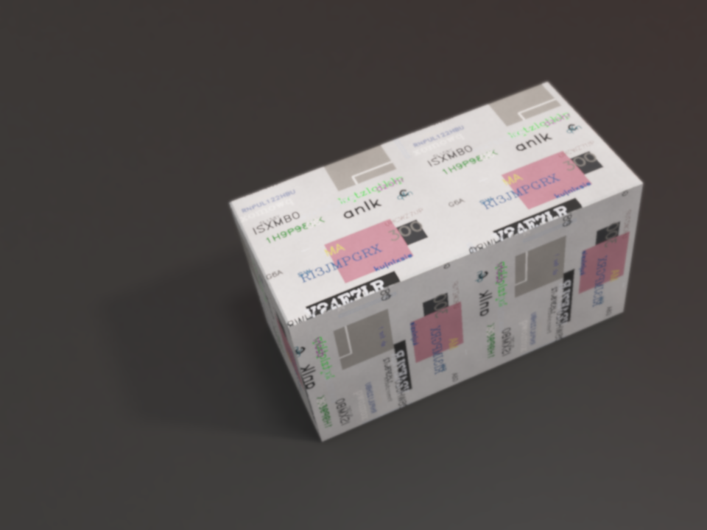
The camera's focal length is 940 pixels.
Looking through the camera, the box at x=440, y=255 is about 30.5cm away.
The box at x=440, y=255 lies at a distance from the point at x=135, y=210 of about 19.1cm.
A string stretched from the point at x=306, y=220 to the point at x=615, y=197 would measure 10.5cm.
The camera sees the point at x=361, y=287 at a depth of 30.0cm.
